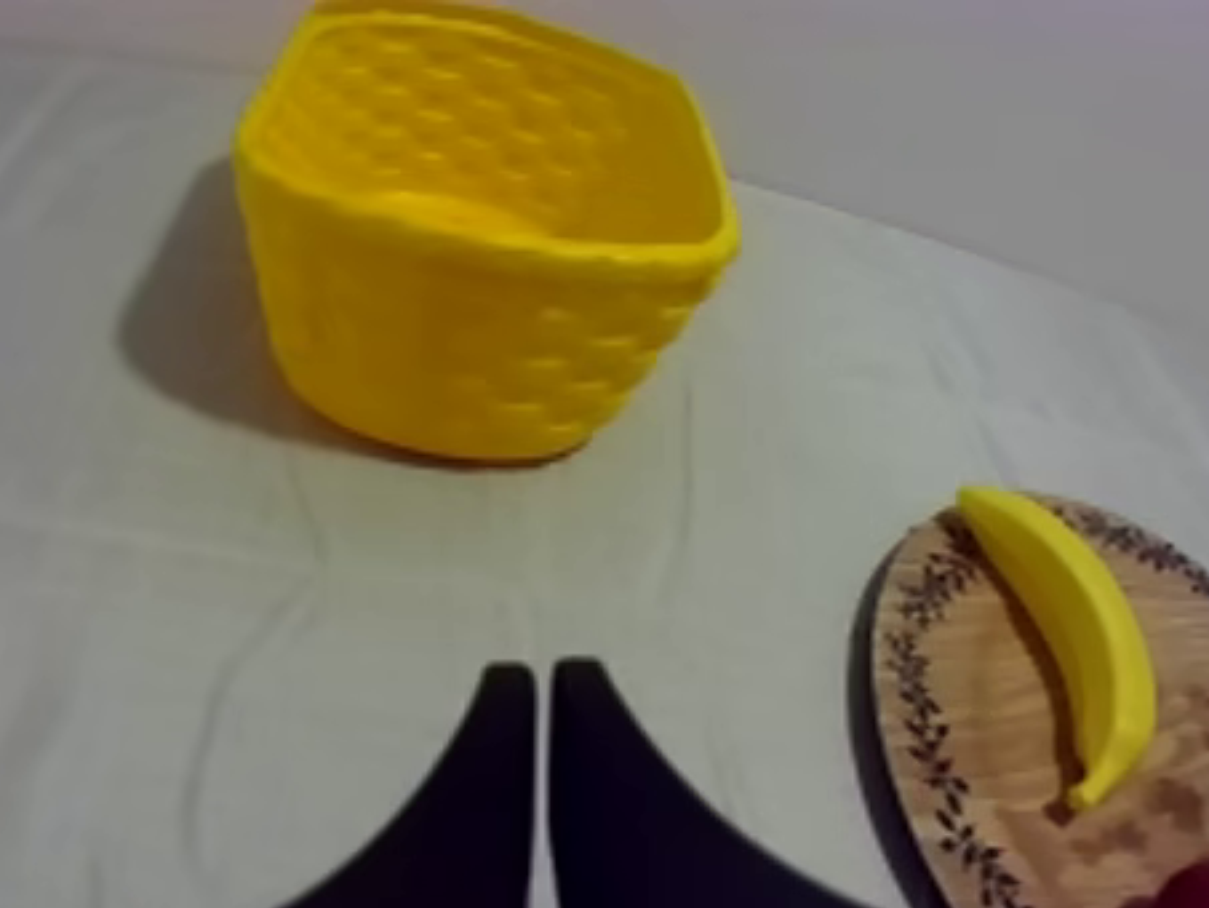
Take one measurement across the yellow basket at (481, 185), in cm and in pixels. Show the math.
True span ~ 17.1 cm
Edge pixels: (237, 152), (687, 312)
Span in the image = sqrt((687 - 237)**2 + (312 - 152)**2) = 478 px
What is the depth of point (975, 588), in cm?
42.9
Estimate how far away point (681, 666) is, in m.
0.37
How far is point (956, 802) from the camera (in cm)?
34.3
